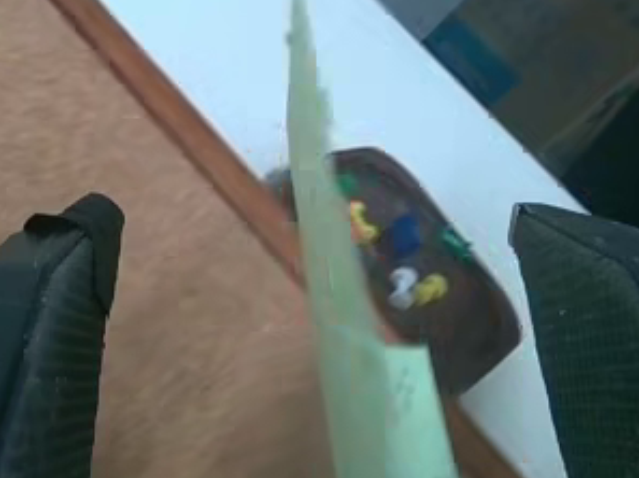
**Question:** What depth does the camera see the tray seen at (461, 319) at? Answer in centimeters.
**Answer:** 29.0 cm.

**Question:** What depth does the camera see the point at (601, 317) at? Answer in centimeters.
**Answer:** 8.7 cm.

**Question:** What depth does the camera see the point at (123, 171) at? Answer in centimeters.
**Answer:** 20.5 cm.

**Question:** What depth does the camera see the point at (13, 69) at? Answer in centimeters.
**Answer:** 19.8 cm.

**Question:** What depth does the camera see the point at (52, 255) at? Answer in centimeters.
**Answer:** 8.4 cm.

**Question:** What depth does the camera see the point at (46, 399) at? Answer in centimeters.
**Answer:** 7.2 cm.

